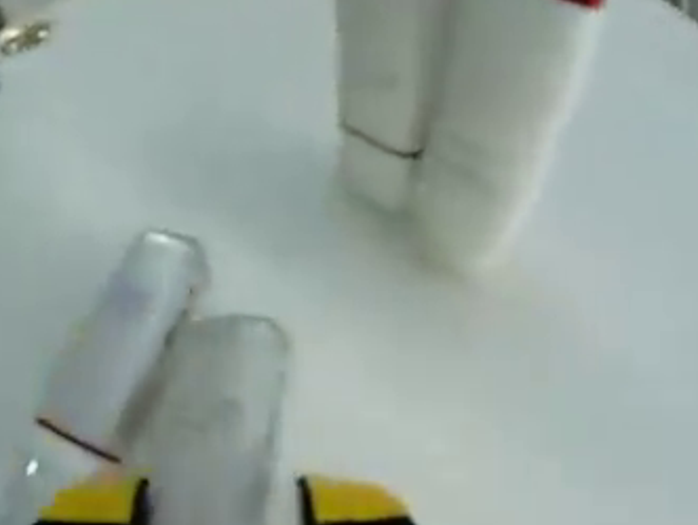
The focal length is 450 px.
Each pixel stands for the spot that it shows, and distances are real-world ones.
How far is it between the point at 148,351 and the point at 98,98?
20.5 cm

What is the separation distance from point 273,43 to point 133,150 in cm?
13.4

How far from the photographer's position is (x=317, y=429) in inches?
5.50

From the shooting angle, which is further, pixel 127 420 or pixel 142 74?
pixel 142 74

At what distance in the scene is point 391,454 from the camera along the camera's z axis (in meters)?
0.138

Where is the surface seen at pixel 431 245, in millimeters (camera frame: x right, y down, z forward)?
(34, -7, 180)

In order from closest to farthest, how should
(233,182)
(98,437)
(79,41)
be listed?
(98,437), (233,182), (79,41)

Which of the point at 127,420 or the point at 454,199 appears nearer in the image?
the point at 127,420

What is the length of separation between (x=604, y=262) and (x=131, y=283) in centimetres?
20.9

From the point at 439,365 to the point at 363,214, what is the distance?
7.4 centimetres

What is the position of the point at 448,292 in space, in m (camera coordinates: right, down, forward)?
(0.040, 0.011, 0.175)

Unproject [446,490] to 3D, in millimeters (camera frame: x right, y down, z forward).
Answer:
(37, 74, 132)

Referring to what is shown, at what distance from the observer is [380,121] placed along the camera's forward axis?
6.24 inches

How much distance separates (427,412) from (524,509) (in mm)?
53

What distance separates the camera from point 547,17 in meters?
0.088

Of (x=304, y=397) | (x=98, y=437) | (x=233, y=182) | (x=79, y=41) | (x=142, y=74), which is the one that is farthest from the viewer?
(x=79, y=41)

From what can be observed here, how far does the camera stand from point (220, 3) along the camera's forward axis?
0.327 m

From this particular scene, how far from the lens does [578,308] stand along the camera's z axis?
176 millimetres

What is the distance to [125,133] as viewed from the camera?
0.218 m

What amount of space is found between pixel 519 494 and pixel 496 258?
0.296ft

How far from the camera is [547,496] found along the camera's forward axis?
5.20 inches

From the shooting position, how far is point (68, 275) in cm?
16.3

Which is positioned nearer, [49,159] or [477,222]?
[477,222]
